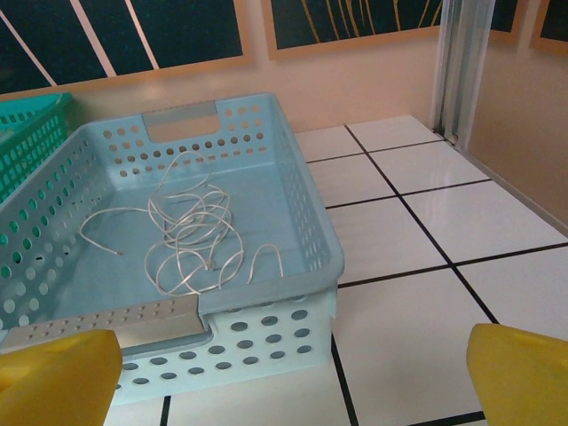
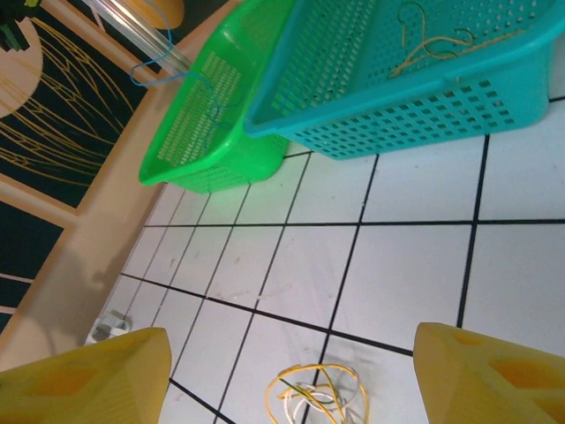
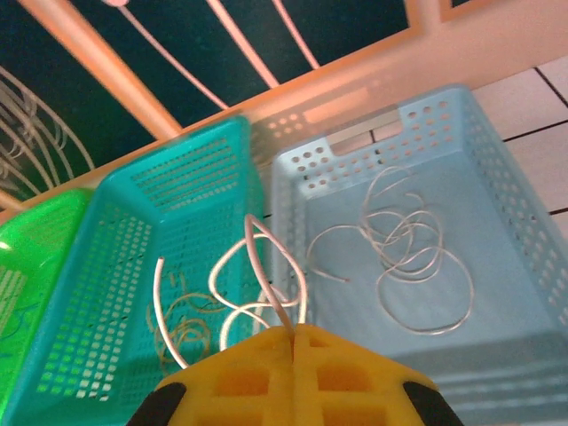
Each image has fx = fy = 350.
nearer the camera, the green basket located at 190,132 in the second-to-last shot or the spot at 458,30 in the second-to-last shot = The spot at 458,30 in the second-to-last shot.
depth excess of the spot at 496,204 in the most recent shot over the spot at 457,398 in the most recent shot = 5.6 cm.
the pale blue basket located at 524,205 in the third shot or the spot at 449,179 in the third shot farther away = The spot at 449,179 in the third shot.
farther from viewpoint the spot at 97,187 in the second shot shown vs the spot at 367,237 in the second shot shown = The spot at 97,187 in the second shot shown.
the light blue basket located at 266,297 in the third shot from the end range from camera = 14.2 cm.
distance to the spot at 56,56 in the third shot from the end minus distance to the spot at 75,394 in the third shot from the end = 33.3 cm.
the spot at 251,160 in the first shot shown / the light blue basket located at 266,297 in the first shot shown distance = 28.6 cm.
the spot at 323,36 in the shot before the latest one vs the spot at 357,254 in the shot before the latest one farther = The spot at 323,36 in the shot before the latest one.
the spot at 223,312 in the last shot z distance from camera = 41.3 cm.
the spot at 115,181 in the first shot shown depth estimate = 39.6 cm.
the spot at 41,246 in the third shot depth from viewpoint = 65.1 cm.
